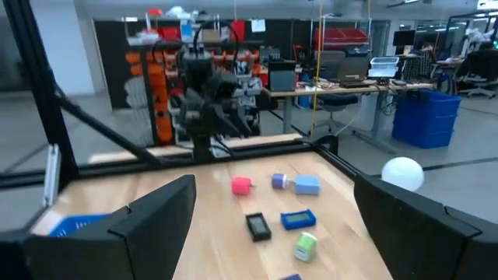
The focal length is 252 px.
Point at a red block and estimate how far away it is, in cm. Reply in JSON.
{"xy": [242, 185], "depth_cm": 58.4}
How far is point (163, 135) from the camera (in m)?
2.637
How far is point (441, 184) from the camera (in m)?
2.142
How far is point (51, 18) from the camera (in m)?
4.105
